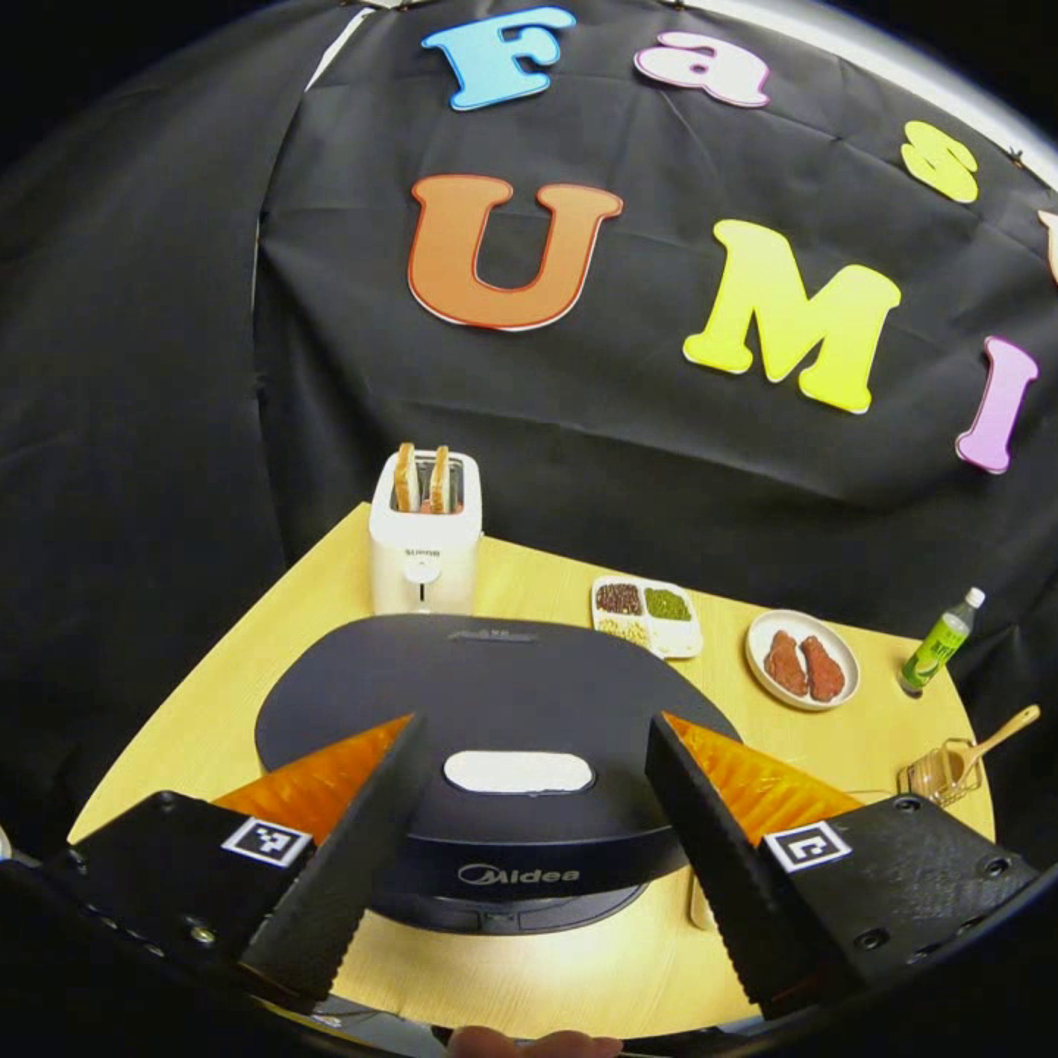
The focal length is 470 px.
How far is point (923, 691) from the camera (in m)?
0.526
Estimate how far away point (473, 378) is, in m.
0.686
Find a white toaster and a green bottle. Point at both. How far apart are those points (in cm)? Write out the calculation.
White toaster: pixel (425, 545), depth: about 44.1 cm
Green bottle: pixel (948, 634), depth: about 47.7 cm
Gap across the image: about 70.0 cm
Depth gap = 47.7 - 44.1 = 3.6 cm
Distance = sqrt(gap across the image^2 + depth gap^2) = sqrt(70.0^2 + 3.6^2) = 70.1 cm
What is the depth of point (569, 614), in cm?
60.0
